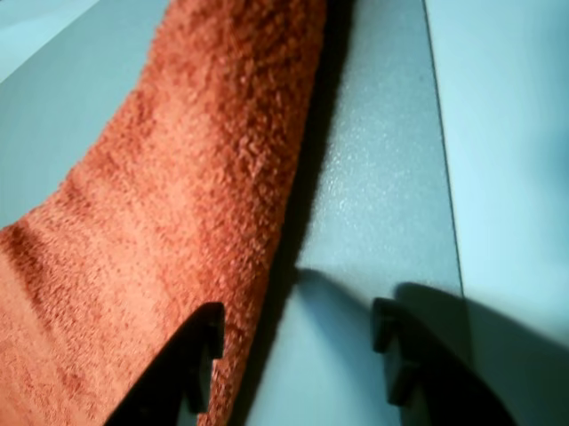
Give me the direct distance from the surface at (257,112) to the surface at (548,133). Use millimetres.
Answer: about 64 millimeters
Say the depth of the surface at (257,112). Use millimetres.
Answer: about 136 millimeters
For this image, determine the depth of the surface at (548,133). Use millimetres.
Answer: about 106 millimeters
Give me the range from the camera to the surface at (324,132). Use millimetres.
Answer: about 146 millimeters
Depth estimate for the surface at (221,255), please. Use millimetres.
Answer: about 152 millimeters
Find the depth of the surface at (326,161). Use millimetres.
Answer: about 147 millimeters
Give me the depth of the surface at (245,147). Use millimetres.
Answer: about 139 millimeters
